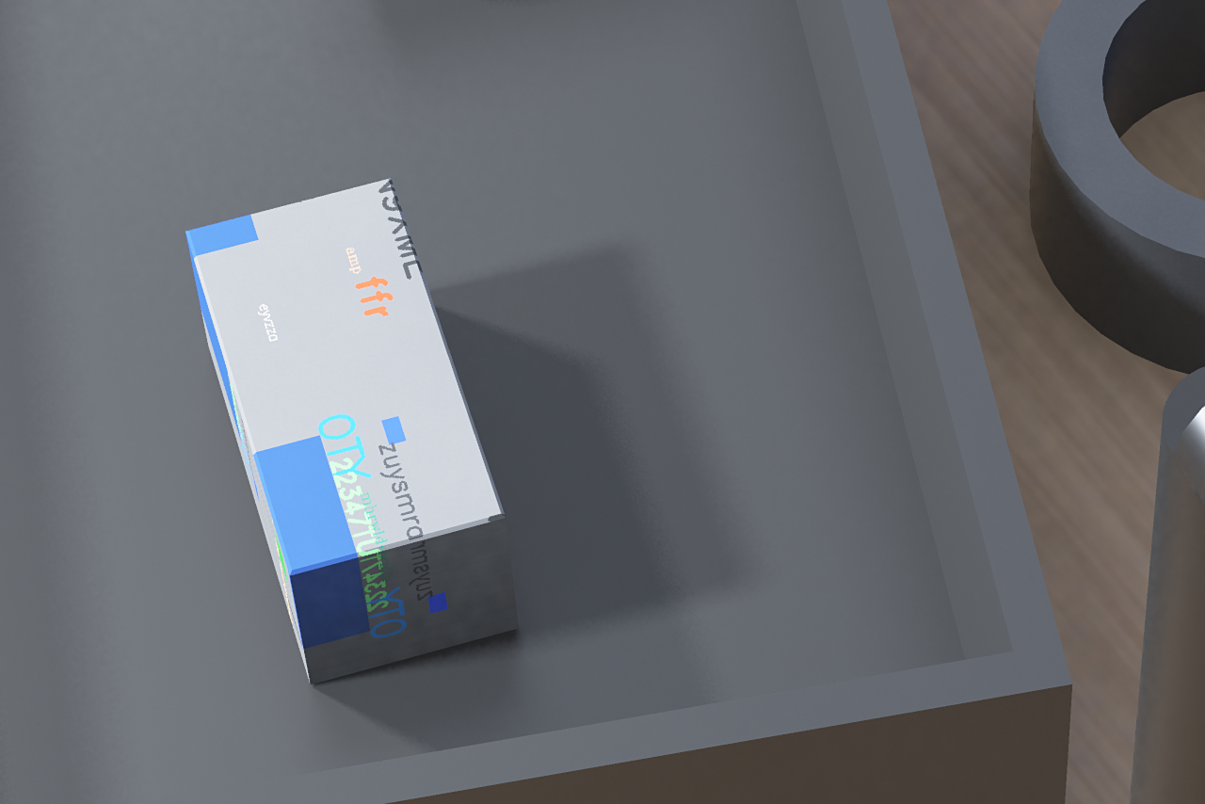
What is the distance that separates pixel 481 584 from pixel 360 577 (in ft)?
0.105

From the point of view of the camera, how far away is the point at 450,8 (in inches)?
48.07

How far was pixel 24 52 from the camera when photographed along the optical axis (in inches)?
48.01

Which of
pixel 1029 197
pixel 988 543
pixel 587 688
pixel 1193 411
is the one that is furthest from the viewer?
pixel 1029 197

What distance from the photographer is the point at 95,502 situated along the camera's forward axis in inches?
44.77

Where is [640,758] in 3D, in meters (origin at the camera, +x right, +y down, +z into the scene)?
(0.008, 0.076, 1.005)

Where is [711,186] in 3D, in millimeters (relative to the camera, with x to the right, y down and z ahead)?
(27, -54, 1183)

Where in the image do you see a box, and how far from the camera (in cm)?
[354,431], 108.6 cm

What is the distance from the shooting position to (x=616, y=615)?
111.1 centimetres

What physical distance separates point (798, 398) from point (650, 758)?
16.4 cm

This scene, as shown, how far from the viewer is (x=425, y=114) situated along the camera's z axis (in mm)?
1201

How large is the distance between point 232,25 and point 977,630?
0.920 ft

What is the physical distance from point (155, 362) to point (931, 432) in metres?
0.200

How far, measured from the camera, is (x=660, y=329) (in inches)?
45.61

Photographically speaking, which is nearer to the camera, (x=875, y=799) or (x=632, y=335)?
(x=875, y=799)

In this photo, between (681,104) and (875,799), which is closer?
(875,799)

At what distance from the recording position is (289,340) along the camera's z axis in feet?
3.615

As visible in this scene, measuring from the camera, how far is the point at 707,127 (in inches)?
47.02
